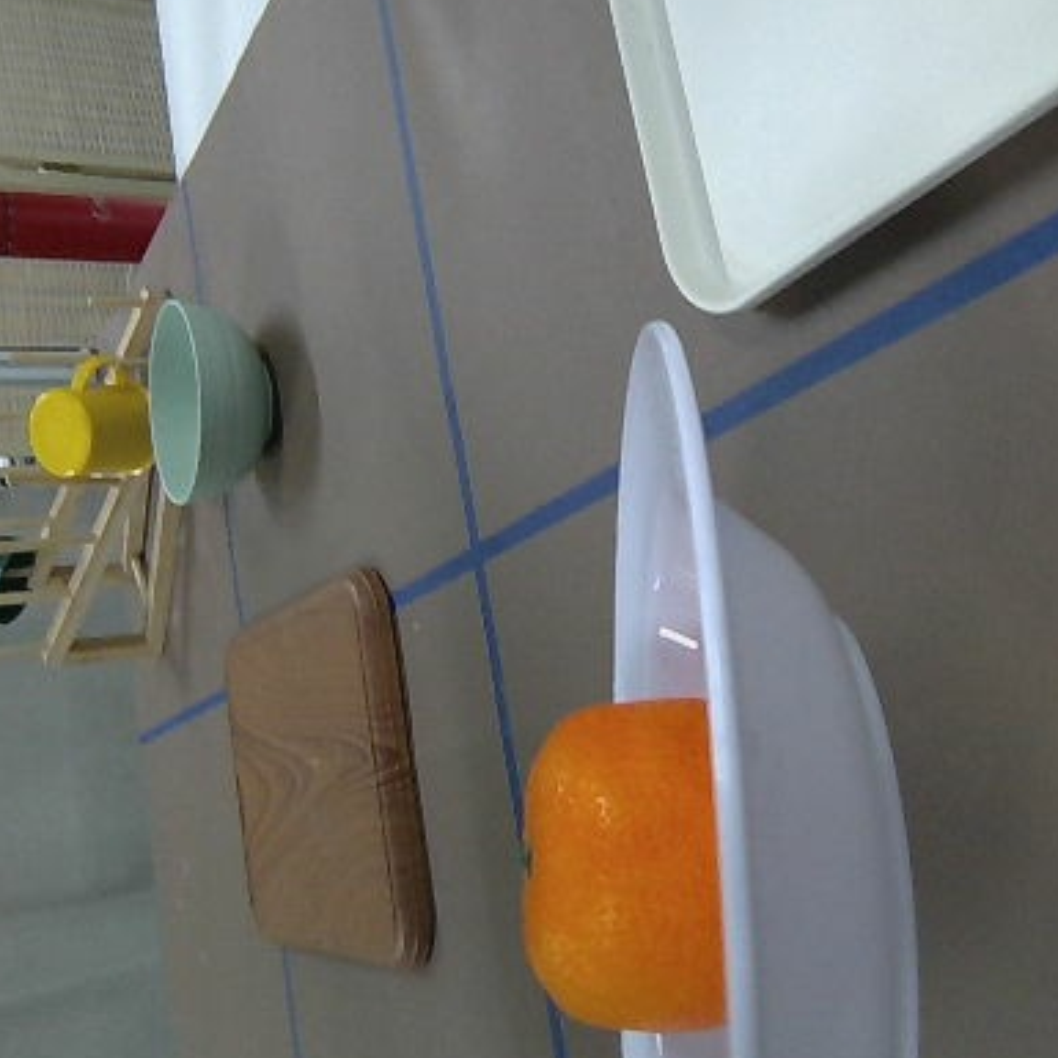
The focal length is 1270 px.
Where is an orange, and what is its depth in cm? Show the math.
Pixel: (619, 792)
Edge pixels: (612, 706), (628, 1029)
Span in pixels = √((628 - 612)² + (1029 - 706)²) = 323 px
Actual span ≈ 5.2 cm
Distance from the camera = focal length · actual span / span in pixels = 1270 · 5.2 / 323 = 20.4 cm
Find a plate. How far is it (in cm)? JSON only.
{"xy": [724, 619], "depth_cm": 16.8}
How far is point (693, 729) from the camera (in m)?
0.214
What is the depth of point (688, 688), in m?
0.283
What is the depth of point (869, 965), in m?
0.162
